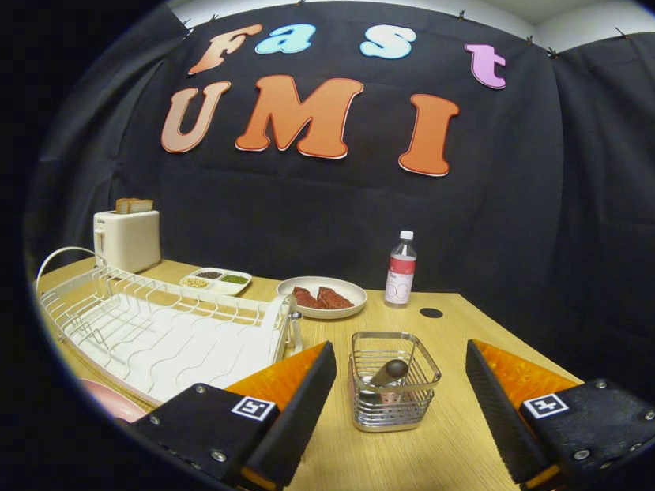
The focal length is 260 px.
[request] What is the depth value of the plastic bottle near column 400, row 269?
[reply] The depth of the plastic bottle near column 400, row 269 is 54.9 cm.
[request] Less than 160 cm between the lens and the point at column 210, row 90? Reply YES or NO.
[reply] YES.
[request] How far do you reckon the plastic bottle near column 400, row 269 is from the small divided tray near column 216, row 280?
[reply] distance from the plastic bottle near column 400, row 269 to the small divided tray near column 216, row 280 is roughly 43.6 cm
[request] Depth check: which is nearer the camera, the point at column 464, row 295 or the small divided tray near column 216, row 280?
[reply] For the point at column 464, row 295 versus the small divided tray near column 216, row 280, closer to the camera is the small divided tray near column 216, row 280.
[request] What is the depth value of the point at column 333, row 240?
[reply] In camera coordinates, the point at column 333, row 240 has a depth of 72.4 cm.
